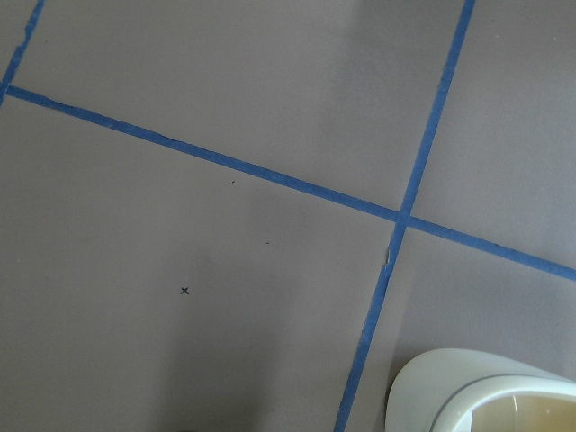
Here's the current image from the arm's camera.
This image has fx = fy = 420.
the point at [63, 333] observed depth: 37.1 cm.
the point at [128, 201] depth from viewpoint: 38.6 cm.
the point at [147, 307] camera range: 37.4 cm.
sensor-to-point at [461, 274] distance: 37.5 cm.
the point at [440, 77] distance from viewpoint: 39.9 cm.
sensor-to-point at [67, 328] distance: 37.2 cm.
